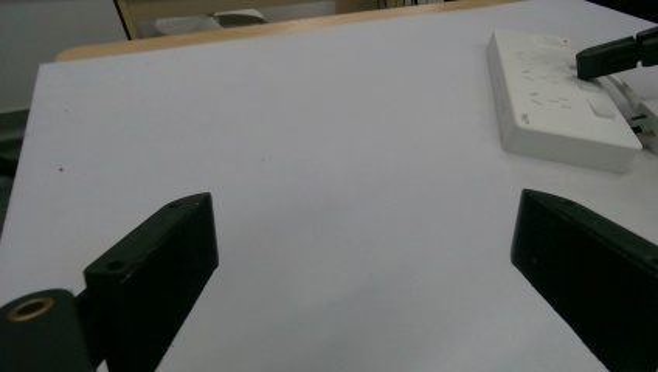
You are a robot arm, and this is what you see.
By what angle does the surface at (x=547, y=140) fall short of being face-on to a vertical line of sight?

86°

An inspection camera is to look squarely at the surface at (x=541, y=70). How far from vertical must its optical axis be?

0°

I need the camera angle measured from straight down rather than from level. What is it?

45°

